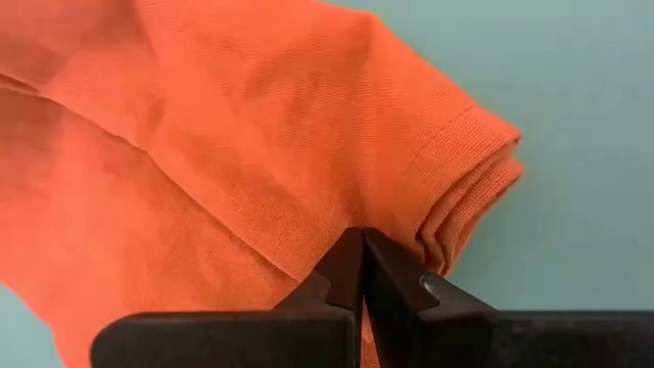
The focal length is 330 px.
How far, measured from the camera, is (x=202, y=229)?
12.4cm

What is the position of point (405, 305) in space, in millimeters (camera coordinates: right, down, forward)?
(14, 22, 62)

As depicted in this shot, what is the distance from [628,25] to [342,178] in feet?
0.290

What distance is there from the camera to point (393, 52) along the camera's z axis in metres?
0.098

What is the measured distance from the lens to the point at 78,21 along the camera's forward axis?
5.24 inches

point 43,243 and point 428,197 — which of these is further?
point 43,243

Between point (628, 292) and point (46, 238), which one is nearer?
point (628, 292)

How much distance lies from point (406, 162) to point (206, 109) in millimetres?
75

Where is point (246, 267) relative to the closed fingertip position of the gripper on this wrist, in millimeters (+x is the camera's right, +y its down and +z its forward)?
(-40, 10, 9)

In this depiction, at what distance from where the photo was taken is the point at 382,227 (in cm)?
10.0

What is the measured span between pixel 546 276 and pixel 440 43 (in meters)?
0.074

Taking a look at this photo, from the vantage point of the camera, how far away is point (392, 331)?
7.1 cm

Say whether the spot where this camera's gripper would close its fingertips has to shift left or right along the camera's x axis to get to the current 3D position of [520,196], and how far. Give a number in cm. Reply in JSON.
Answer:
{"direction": "right", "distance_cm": 4.4}

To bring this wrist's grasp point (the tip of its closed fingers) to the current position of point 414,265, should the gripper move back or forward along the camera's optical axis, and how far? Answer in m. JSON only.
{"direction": "back", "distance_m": 0.032}

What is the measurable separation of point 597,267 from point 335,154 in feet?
0.260

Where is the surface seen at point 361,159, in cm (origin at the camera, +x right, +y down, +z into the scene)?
(1.0, -0.8, 10.3)

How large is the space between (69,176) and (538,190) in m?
0.177

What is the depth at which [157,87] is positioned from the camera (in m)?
0.128

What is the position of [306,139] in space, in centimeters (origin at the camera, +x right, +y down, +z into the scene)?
(-0.8, -1.6, 11.1)

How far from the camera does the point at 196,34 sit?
0.118 m

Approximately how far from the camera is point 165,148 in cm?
12.4

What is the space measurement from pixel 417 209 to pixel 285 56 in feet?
0.210

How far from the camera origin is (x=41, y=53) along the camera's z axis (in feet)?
0.449

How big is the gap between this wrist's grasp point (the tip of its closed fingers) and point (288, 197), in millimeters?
28
